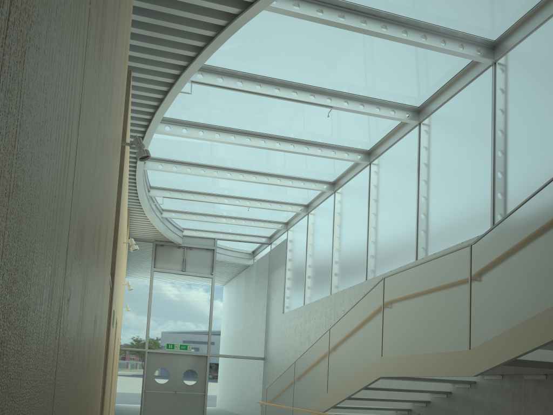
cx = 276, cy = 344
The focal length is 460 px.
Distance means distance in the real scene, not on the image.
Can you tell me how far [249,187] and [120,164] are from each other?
772 centimetres

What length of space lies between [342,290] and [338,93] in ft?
13.4

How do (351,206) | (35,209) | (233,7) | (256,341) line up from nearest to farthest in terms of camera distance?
1. (35,209)
2. (233,7)
3. (351,206)
4. (256,341)

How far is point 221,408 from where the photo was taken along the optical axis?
15.2 m

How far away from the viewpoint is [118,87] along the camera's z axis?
2.34m

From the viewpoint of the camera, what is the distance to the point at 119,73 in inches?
91.9

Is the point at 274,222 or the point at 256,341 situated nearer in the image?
the point at 274,222

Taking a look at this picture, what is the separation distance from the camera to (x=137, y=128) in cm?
763

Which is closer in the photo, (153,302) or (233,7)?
(233,7)

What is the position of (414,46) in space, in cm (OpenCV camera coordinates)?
(182, -394, 606)

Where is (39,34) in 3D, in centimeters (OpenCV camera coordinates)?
(-29, -38, 57)

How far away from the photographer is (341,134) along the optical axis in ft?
29.1

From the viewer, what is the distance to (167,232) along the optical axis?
13.9 meters

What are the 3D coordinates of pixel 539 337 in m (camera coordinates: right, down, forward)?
(2.02, -0.06, 3.52)

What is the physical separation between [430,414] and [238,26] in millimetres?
5810

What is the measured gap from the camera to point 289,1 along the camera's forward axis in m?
5.45

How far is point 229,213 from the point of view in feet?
44.4

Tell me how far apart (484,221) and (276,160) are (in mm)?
5177

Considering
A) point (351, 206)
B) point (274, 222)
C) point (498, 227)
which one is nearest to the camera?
point (498, 227)

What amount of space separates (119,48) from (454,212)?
599 centimetres

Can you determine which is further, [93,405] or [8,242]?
[93,405]

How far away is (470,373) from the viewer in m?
4.19

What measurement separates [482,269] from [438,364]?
3.33 ft
